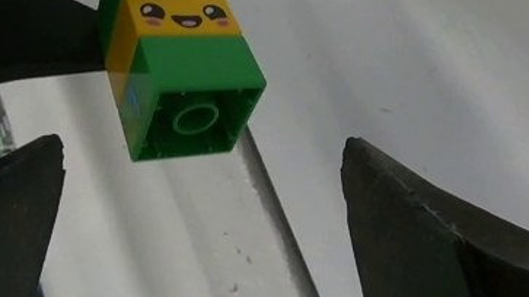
Confirm or deny: the green brick located at 196,88 is wider than 6 cm. Return a boolean.
=> False
